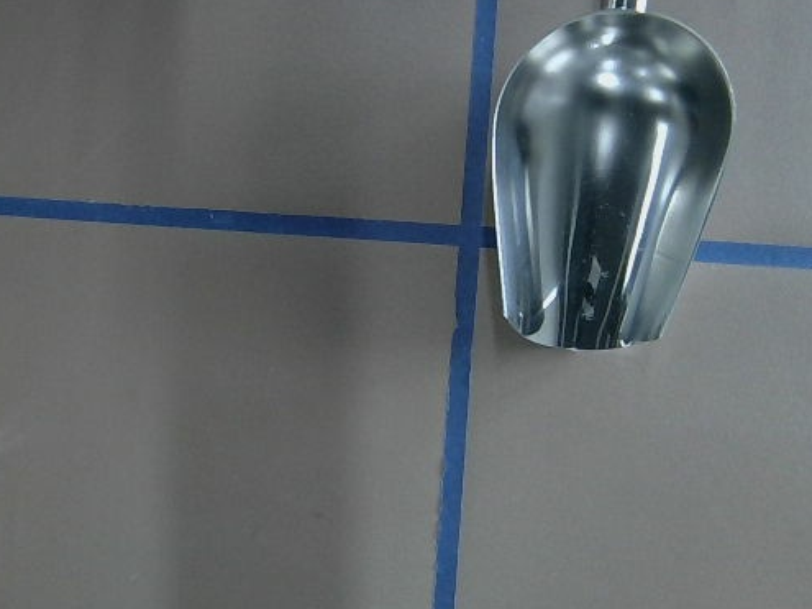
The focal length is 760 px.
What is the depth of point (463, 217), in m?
0.364
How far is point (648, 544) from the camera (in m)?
0.350
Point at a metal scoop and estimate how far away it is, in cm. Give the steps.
Position in the image: (612, 117)
Edge pixels: (497, 106), (732, 106)
Apparent size = 732 - 497 = 235 px
True size: about 9.4 cm
Depth = focal length * true size / apparent size = 760 * 9.4 / 235 = 30.4 cm
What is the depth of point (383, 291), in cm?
36.7
